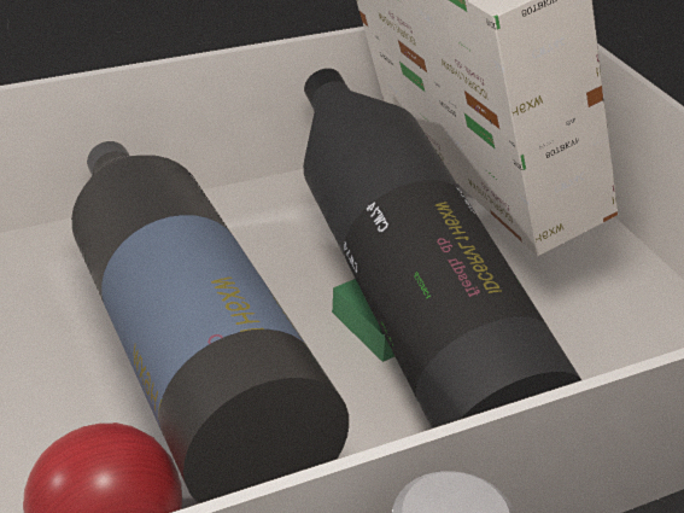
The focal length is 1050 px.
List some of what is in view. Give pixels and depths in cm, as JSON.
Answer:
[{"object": "bottle", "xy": [202, 328], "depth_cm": 53.1}, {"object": "box", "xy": [487, 60], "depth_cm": 60.2}]

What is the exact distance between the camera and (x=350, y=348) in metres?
0.705

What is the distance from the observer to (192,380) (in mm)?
511

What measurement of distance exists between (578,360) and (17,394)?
365mm

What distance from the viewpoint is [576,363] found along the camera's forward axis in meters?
0.704

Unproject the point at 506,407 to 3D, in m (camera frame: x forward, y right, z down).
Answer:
(0.506, 0.079, 0.072)

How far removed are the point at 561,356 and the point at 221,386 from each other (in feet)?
0.655

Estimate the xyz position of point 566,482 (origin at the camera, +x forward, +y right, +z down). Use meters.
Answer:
(0.563, 0.120, 0.120)

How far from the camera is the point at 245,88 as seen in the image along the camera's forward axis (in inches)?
31.68

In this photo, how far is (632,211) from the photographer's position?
818 mm

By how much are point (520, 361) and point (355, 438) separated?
0.415 ft

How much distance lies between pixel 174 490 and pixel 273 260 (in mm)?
268

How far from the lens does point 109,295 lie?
23.73 inches

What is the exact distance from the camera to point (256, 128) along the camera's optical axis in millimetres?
831

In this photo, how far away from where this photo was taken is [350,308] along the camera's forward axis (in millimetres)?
709
